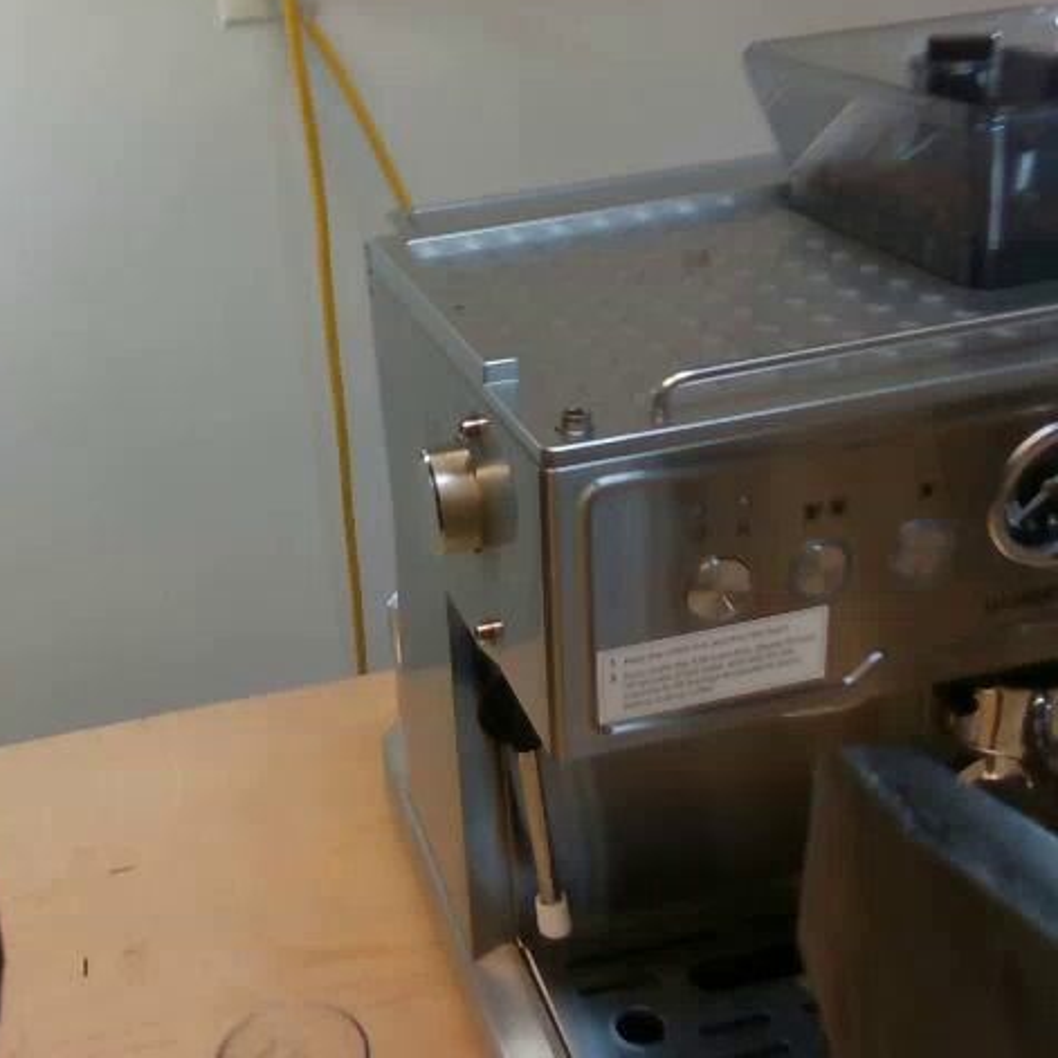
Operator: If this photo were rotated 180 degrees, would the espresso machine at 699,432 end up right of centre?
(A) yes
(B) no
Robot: (B)
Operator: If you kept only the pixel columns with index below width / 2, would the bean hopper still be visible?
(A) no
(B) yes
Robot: (A)
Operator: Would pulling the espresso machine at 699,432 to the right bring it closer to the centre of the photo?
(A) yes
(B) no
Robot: (B)
